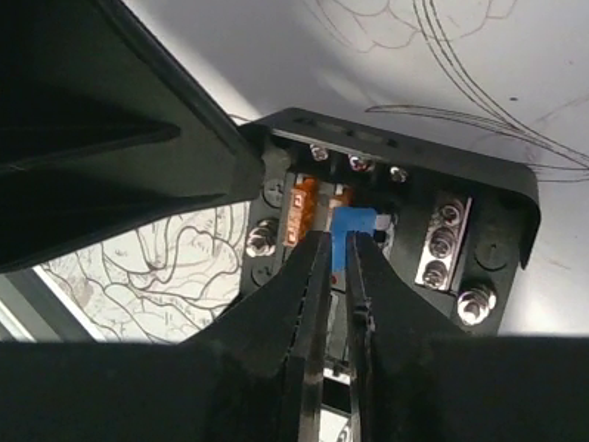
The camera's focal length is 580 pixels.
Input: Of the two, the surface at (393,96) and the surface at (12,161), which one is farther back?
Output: surface at (393,96)
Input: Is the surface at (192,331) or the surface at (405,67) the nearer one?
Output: surface at (405,67)
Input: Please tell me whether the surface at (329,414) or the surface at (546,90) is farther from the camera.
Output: surface at (329,414)
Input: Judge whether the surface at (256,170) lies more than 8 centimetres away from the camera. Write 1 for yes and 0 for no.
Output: 1
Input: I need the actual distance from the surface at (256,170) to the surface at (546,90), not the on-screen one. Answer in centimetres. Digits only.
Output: 8.8
